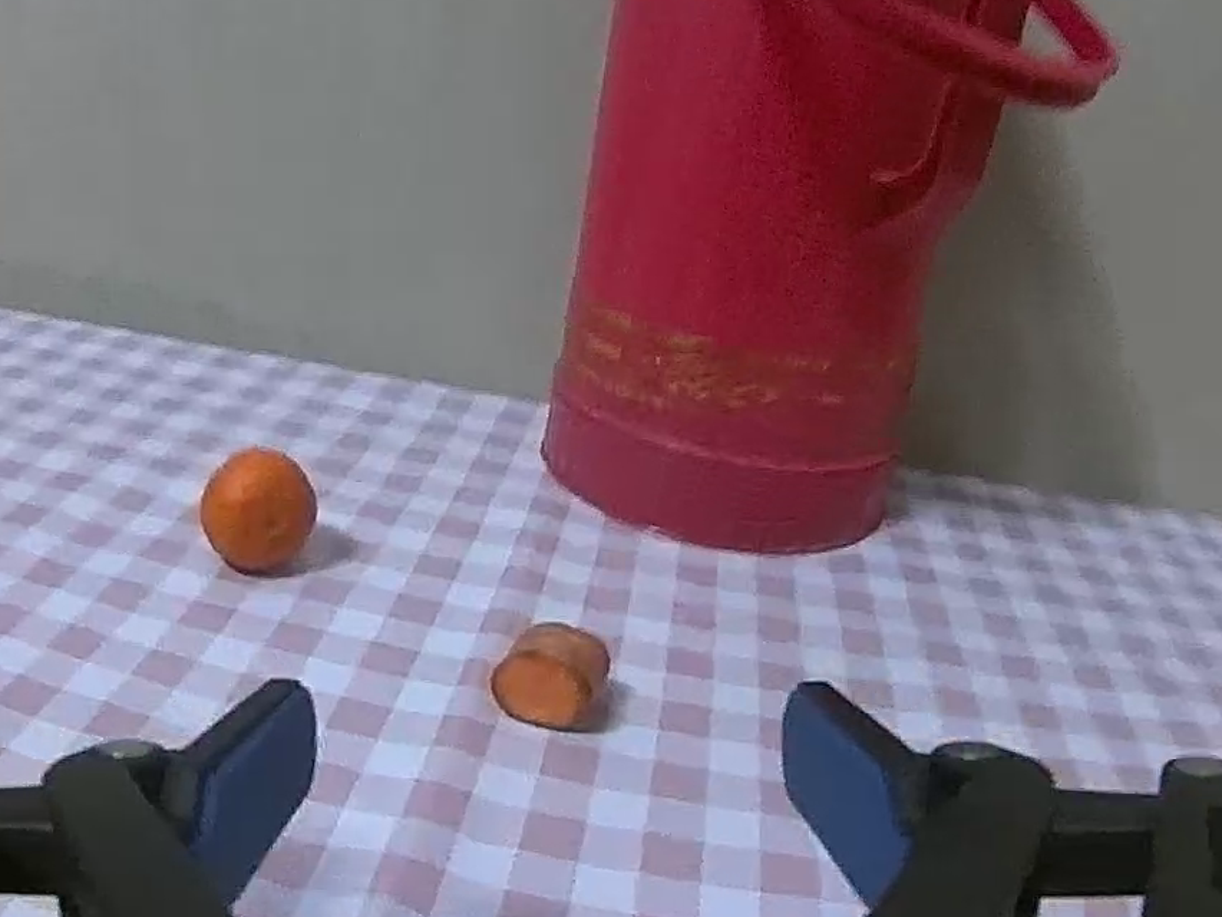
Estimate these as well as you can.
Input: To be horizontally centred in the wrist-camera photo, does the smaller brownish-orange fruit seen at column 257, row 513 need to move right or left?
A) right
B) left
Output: A)
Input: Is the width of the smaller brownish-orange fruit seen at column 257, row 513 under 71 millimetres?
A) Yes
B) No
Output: A)
